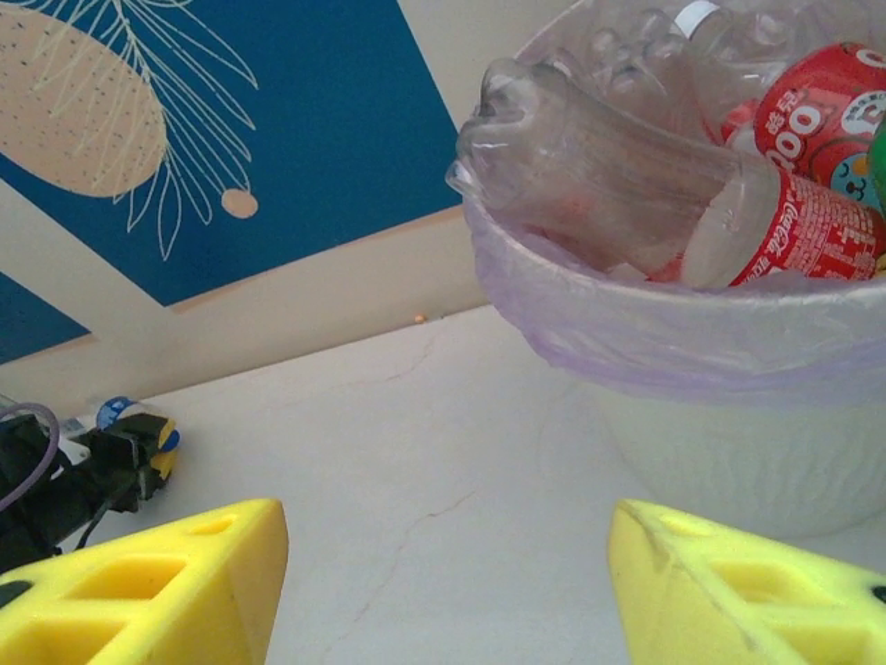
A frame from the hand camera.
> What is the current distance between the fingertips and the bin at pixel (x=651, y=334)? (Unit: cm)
11.8 centimetres
